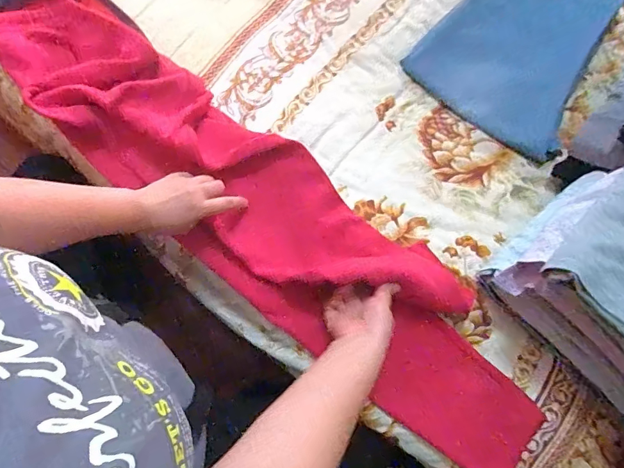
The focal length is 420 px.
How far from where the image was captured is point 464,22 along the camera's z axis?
69.7 cm

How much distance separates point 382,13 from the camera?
749 mm

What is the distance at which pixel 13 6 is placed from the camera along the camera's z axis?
0.628 metres

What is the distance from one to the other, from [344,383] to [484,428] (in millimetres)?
246

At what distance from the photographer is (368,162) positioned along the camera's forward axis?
2.163 feet

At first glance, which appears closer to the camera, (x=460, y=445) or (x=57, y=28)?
(x=460, y=445)

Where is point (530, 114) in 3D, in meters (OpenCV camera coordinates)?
(0.334, -0.183, 0.713)

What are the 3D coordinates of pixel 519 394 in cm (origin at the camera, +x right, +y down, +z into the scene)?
(25.9, 20.4, 55.4)

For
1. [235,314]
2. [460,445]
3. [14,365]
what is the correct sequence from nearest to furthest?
1. [14,365]
2. [460,445]
3. [235,314]

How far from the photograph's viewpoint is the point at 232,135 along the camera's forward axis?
1.902 feet

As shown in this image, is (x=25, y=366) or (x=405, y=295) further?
(x=405, y=295)

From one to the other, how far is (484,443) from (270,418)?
1.008 feet

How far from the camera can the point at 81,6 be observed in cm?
61.6

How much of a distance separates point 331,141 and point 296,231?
0.531ft

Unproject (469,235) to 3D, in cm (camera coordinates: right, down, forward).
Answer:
(22.4, 0.4, 64.1)

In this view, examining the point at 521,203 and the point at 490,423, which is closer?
the point at 490,423

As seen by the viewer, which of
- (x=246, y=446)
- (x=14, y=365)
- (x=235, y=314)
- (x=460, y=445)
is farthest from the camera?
(x=235, y=314)

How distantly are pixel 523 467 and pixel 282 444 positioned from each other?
367 millimetres

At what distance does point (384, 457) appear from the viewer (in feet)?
2.376

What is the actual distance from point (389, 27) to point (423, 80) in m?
0.111

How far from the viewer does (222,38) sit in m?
0.688

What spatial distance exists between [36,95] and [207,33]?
279 millimetres

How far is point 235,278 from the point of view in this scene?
23.14 inches
